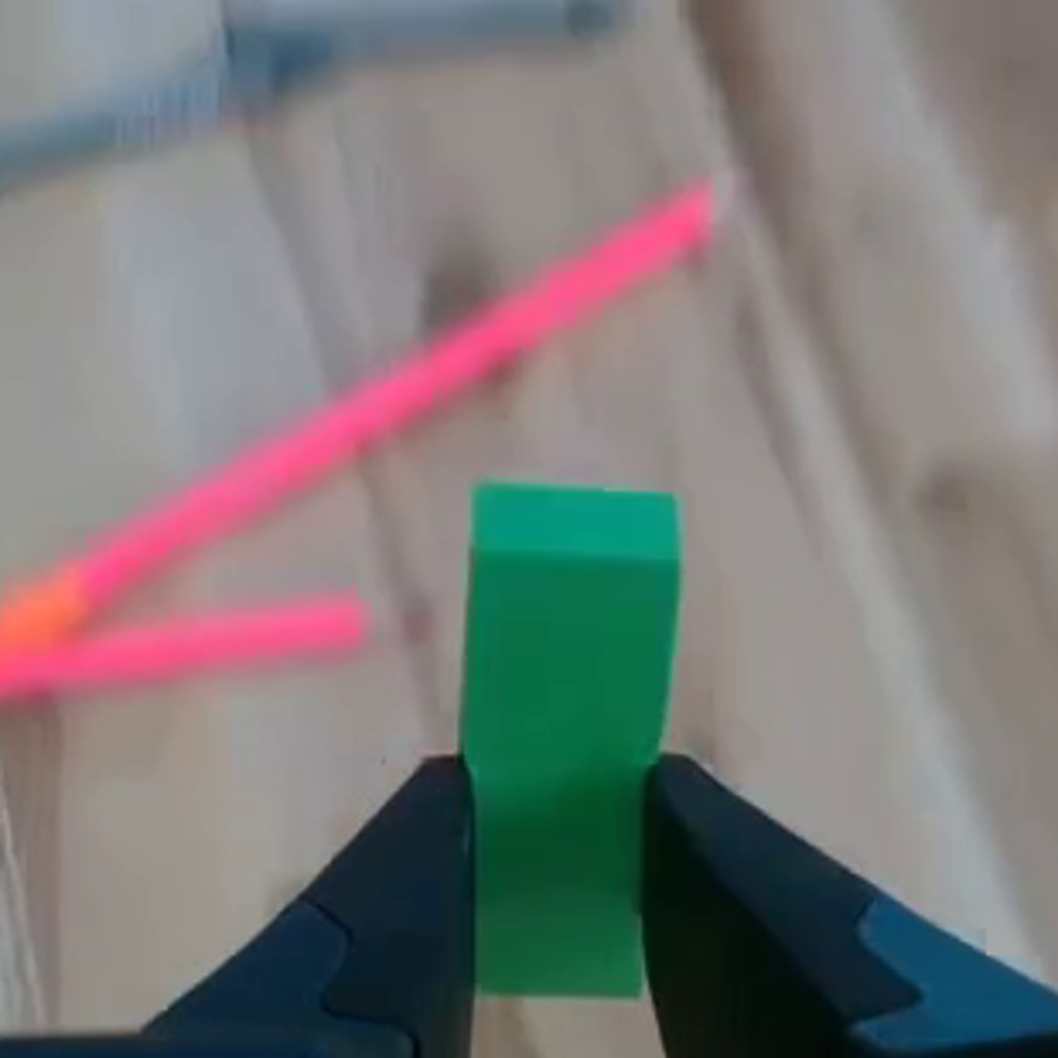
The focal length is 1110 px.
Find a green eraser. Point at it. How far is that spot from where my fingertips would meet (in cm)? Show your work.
Where the fingertips would meet: at (568, 805), depth ≈ 10.9 cm
Green eraser: at (568, 738), depth ≈ 9.9 cm
Ahead = object depth - fingertip depth = 9.9 - 10.9 = -1.0 cm
Right of the fingertips ≈ -0.1 cm
Down from the fingertips ≈ -0.8 cm
Distance = √(ahead² + right² + down²) = √((-1.0)² + (-0.1)² + (-0.8)²) = 1.3 cm
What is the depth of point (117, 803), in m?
0.21
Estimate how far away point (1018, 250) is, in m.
0.23
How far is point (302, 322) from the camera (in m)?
0.23
